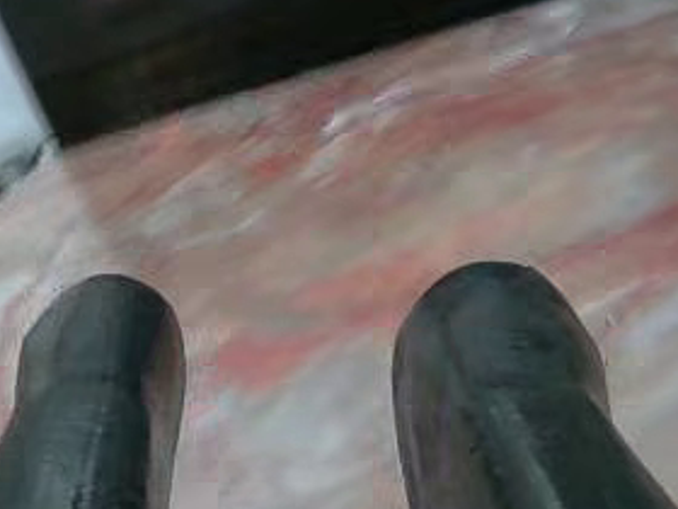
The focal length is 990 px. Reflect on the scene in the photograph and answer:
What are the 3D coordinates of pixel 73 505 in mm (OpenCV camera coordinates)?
(-18, 17, 65)

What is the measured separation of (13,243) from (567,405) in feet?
2.302

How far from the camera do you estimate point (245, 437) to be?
37.6 cm

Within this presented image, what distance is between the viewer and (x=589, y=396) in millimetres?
84

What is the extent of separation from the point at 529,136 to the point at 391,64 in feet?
0.892

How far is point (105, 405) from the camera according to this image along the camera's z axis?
0.079 meters

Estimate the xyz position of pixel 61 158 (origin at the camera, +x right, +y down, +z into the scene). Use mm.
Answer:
(-262, -90, 911)

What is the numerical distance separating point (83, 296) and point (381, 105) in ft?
2.090

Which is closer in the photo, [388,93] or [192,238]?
[192,238]

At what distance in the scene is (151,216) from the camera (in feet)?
2.201

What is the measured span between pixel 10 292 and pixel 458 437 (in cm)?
58.5

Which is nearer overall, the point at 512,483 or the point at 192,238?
the point at 512,483

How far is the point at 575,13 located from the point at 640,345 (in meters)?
0.474

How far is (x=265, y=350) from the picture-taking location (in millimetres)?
438

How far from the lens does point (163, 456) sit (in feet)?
0.269

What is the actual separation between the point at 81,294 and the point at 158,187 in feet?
2.110

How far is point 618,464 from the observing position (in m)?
0.074

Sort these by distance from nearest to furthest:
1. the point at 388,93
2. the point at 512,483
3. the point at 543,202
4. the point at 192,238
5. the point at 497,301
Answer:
the point at 512,483 < the point at 497,301 < the point at 543,202 < the point at 192,238 < the point at 388,93

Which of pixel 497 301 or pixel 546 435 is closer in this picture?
pixel 546 435

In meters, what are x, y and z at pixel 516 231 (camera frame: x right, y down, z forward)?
(0.080, -0.010, 0.464)

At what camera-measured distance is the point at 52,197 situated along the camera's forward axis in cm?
80.6

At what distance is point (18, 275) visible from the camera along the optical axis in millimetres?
657

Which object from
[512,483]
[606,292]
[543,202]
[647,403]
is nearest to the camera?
[512,483]
